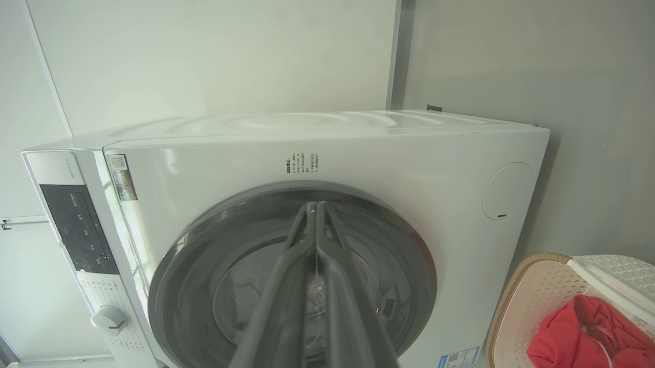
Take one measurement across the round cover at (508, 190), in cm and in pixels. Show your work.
Real span ≈ 11.2 cm
Opposite edges: (499, 220), (518, 162)
Span in pixels = √((518 − 499)² + (220 − 162)²) = 61 px
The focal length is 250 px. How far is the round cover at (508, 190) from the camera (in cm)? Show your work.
Depth = focal length × real span ÷ span in pixels = 250 × 11.2 ÷ 61 = 45.9 cm
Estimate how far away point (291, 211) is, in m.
0.379
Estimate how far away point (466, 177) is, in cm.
43.2
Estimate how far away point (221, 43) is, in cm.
78.5
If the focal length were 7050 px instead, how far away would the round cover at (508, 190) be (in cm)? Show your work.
Depth = focal length × real span ÷ span in pixels = 7050 × 11.2 ÷ 61 = 1294.4 cm
